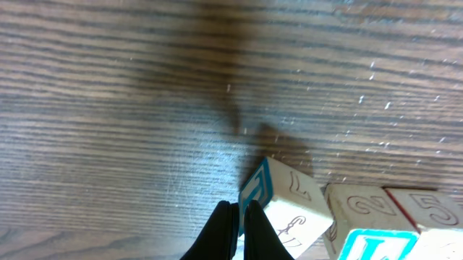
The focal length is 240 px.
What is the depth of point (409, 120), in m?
0.108
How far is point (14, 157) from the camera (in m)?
0.123
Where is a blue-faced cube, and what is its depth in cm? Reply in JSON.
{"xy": [285, 191], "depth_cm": 10.0}
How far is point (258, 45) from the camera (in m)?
0.095
